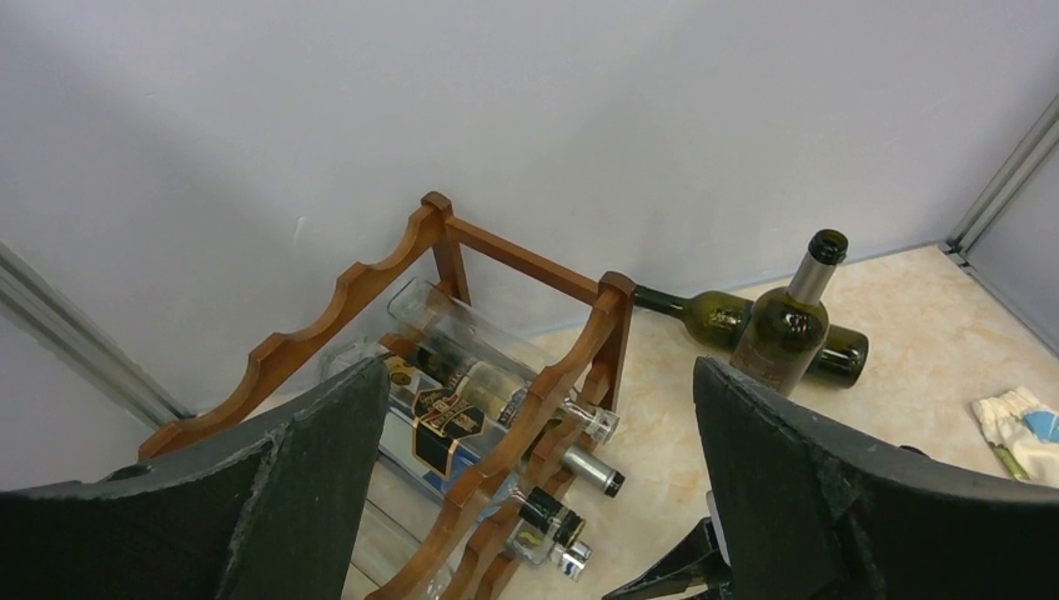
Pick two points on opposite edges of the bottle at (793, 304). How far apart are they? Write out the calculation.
Physical size ≈ 6.2 cm
Edges: (768, 292), (828, 322)
Apparent size = sqrt((828 - 768)^2 + (322 - 292)^2) = 67 px
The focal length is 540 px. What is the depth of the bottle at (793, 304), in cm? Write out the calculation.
Depth = focal length * physical size / apparent size = 540 * 6.2 / 67 = 50.0 cm
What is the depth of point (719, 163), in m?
0.63
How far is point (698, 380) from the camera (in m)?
0.14
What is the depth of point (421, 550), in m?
0.35
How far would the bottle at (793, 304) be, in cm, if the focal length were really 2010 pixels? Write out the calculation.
Depth = focal length * physical size / apparent size = 2010 * 6.2 / 67 = 186.0 cm
